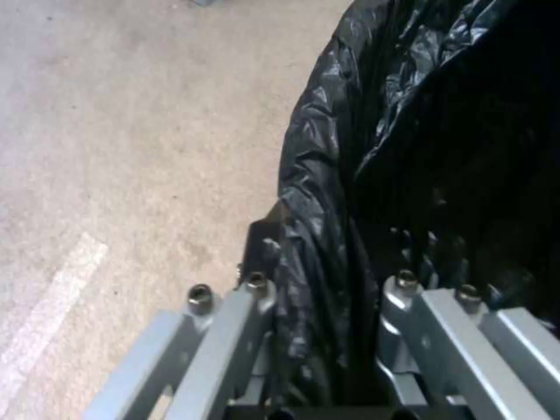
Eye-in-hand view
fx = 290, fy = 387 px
Seen from the camera, the spot at pixel <126, 124> lies at a depth of 440 mm.
Seen from the camera, the spot at pixel <178, 84> lies at a depth of 452 mm.
Seen from the camera, the spot at pixel <125, 58> lies at a depth of 483 mm.
Seen from the camera, the spot at pixel <255, 96> lies at a depth of 427 mm.
Seen from the camera, the spot at pixel <32, 93> lies at a depth of 485 mm.
Seen from the camera, the spot at pixel <76, 83> lies at a depth of 479 mm.
